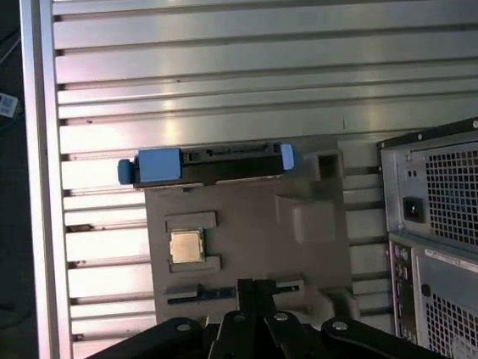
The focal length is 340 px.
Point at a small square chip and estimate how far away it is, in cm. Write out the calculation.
Location: (186, 247)
Edge pixels: (169, 246), (202, 246)
Apparent size = 202 - 169 = 33 px
Physical size ≈ 3.5 cm
Distance from the camera = focal length × physical size / apparent size = 340 × 3.5 / 33 = 36.1 cm
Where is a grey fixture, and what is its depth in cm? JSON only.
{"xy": [252, 213], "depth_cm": 36.8}
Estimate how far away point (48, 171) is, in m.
0.379
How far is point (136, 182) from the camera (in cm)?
21.8
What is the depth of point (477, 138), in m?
0.239
